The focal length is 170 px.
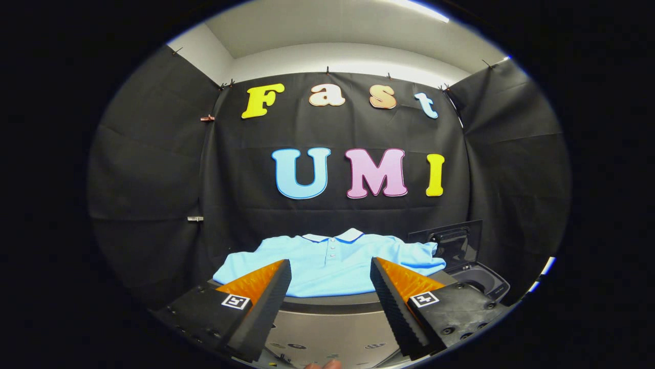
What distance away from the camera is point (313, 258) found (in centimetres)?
30.6

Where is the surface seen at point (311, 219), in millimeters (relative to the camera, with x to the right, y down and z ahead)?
(-101, 176, 904)

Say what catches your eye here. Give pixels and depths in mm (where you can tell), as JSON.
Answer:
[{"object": "washing machine", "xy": [483, 285]}, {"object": "light blue polo shirt", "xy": [332, 263], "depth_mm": 274}, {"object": "counter", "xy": [327, 302], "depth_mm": 160}]

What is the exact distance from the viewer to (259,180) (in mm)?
885

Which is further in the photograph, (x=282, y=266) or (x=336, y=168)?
(x=336, y=168)

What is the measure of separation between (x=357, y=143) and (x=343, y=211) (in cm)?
46.0

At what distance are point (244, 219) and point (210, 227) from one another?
0.812 feet

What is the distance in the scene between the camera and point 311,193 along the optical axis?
35.68 inches

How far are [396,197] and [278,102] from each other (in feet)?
3.274

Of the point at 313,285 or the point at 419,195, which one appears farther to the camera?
the point at 419,195

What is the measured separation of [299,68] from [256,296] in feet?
4.655

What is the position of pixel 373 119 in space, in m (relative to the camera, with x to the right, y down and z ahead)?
(0.269, -0.516, 0.939)

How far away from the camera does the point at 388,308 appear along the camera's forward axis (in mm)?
77

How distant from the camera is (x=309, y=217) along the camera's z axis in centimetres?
90.4

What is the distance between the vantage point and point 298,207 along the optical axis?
35.47 inches

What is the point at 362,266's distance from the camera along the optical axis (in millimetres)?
252

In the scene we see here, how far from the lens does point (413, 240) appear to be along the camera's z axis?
1.478ft
